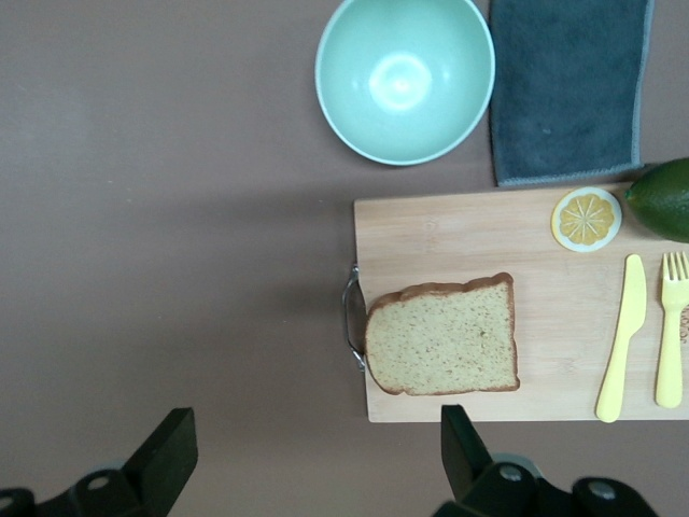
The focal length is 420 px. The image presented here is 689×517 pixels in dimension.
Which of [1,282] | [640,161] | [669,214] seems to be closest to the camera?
[669,214]

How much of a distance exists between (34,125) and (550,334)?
53.9 centimetres

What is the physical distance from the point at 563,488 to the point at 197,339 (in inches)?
16.89

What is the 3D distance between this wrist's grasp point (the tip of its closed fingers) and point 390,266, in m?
0.246

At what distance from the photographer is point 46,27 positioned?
1.226 feet

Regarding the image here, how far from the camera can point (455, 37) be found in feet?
1.059

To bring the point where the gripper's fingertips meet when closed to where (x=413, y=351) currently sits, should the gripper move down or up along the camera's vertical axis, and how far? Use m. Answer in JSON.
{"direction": "down", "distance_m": 0.028}

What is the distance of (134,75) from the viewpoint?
14.90 inches

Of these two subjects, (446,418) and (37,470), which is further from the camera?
(37,470)

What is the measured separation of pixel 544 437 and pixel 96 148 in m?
0.541

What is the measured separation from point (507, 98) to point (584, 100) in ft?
0.208

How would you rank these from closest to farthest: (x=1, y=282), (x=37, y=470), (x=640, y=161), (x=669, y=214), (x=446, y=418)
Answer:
(x=446, y=418) → (x=669, y=214) → (x=640, y=161) → (x=1, y=282) → (x=37, y=470)

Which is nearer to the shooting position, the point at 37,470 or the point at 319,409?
the point at 319,409

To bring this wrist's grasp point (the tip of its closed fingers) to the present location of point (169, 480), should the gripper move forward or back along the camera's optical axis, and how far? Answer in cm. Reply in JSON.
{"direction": "back", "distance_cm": 3.8}

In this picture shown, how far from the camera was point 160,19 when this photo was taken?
0.363 m

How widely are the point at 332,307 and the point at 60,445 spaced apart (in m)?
0.388

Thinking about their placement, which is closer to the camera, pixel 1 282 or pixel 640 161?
pixel 640 161

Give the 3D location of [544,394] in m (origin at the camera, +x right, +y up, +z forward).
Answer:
(0.200, -0.136, 0.419)

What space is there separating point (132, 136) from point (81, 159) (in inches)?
2.40

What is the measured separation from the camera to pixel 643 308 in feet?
1.260

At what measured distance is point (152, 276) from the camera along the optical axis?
0.432m

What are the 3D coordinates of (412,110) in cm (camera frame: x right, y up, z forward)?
(5.7, 12.9, 35.7)

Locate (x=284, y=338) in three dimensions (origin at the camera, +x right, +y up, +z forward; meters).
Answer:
(-0.065, -0.082, 0.437)

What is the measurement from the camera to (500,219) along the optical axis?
1.235ft

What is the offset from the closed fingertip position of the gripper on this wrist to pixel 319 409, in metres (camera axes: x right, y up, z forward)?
(-0.020, -0.105, 0.294)

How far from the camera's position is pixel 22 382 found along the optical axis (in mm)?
484

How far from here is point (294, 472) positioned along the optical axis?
484 mm
